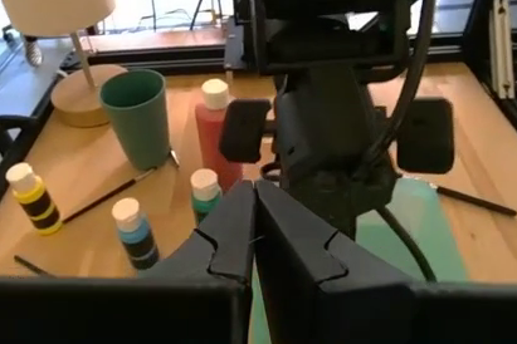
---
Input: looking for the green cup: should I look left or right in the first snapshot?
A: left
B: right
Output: A
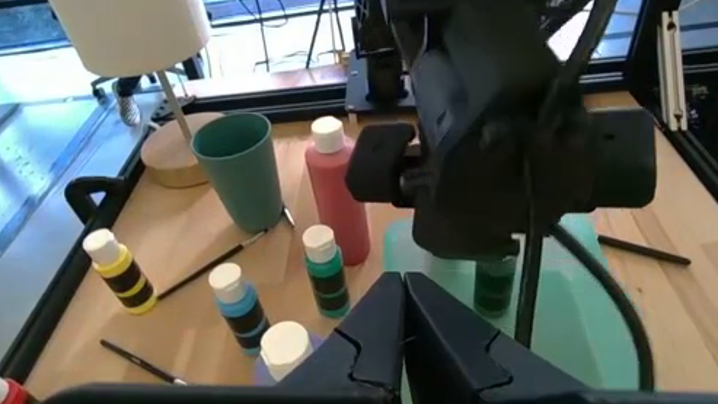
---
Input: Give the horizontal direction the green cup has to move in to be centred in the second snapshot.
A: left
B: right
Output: B
